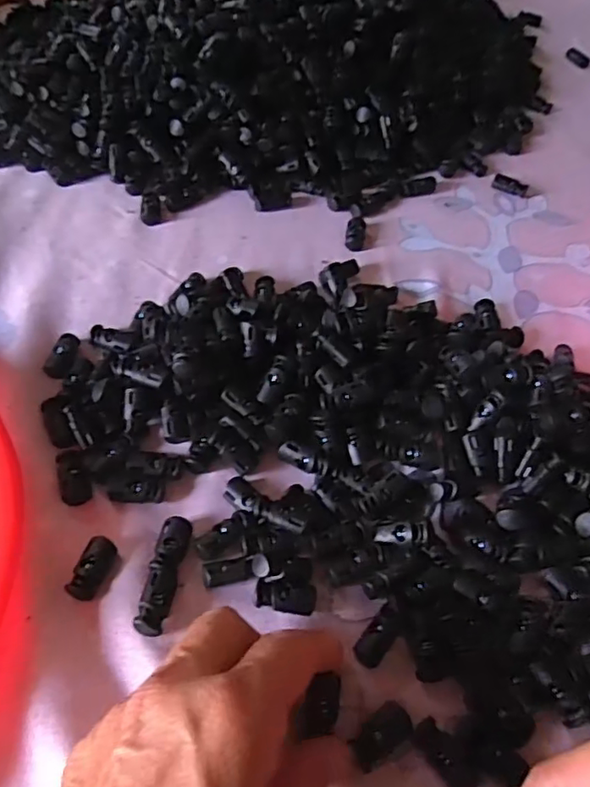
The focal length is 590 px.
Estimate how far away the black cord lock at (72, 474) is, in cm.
29.5
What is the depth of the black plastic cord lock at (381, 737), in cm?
23.8
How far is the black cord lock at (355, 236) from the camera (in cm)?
42.8
